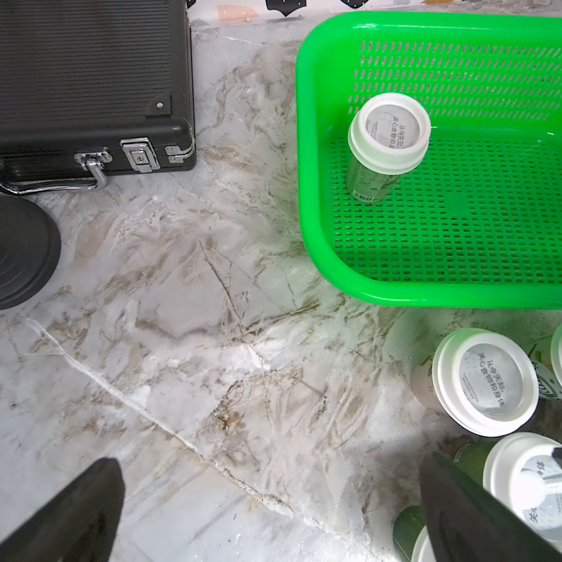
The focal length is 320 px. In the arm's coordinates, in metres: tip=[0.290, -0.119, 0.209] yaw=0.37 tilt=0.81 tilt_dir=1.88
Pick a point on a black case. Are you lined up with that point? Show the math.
Black case: pixel (23, 85)
Going straight down, the gripper lands at: (256, 428)
Offset right in the picture ≈ -0.228 m
Offset up in the picture ≈ 0.290 m
Picture right, in the arm's axes = (cos(yaw), sin(yaw)) = (cos(0.37), sin(0.37)) = (0.932, 0.362)
Picture up, in the arm's axes = (-sin(yaw), cos(yaw)) = (-0.362, 0.932)
Move = offset right × picture right + offset up × picture up = -0.228 × (0.932, 0.362) + 0.290 × (-0.362, 0.932) = (-0.317, 0.188) m
Goal = tip + move = (0.290, -0.119) + (-0.317, 0.188) = (-0.027, 0.069) m
Length of the move = √((-0.317)² + 0.188²) = 0.369 m
Lined up (within 0.02 m)? 0.369 ≥ 0.02, so no
